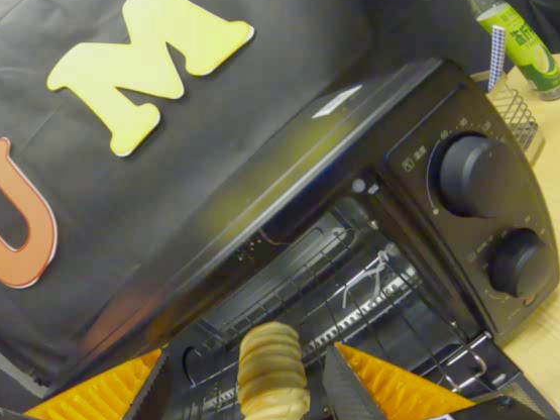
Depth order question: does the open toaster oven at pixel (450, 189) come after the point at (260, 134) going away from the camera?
No.
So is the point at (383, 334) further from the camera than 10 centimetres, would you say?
Yes.
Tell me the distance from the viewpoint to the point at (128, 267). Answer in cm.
Maybe 54.0 centimetres.
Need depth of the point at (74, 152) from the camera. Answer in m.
0.521 metres, roughly.
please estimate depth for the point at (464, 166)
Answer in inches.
Its depth is about 4.1 inches.
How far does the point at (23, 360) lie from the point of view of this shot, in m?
It's roughly 0.559 metres from the lens.
